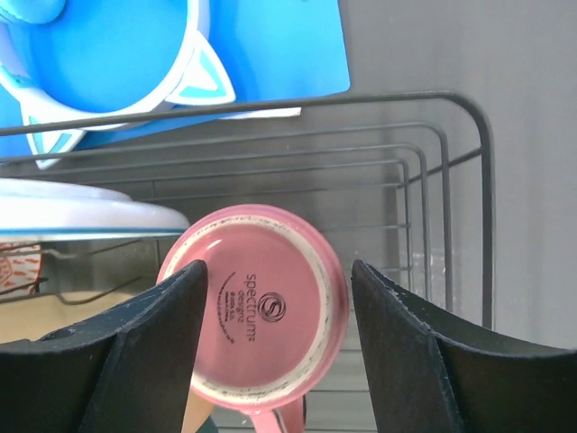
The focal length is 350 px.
> If the dish rack at column 357, row 178 were pushed to the pink mug, would it move closer to the viewer or farther from the viewer?
closer
> Please indicate whether the dish rack at column 357, row 178 is to the left or right of the robot's gripper in the image.
right
> Direction in the image for moving the dish rack at column 357, row 178 to the pink mug? Answer up or down.
down
